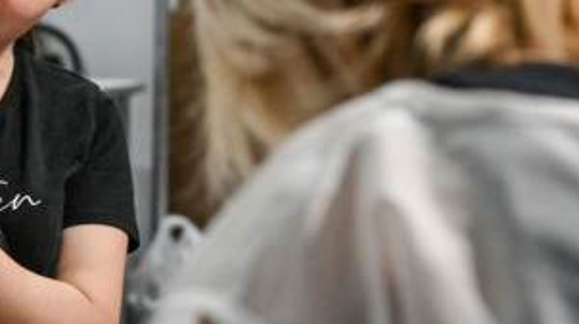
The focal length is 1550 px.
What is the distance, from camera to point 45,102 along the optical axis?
188 centimetres

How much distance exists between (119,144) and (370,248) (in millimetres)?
1320

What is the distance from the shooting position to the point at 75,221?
6.16 ft

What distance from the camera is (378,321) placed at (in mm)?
634

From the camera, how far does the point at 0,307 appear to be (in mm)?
1690

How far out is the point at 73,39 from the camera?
4.84 metres

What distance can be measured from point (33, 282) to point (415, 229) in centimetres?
114

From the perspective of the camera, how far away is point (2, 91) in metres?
1.86

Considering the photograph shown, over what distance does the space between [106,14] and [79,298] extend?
3092 millimetres

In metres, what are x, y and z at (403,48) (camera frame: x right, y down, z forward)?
(0.05, -0.05, 0.73)

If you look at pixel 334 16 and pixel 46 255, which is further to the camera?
pixel 46 255

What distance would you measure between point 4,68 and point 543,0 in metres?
1.25

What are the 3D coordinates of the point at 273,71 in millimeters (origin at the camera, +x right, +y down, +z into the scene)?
(-8, -43, 740)

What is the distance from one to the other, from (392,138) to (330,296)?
7 centimetres

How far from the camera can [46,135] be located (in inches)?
73.1

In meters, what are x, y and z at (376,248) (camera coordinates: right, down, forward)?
(0.04, 0.03, 0.63)

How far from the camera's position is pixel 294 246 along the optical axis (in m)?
0.65

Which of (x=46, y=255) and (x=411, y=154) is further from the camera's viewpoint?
(x=46, y=255)

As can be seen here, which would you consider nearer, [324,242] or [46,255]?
[324,242]

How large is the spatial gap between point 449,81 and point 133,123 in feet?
13.9

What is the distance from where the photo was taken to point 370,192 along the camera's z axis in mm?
634
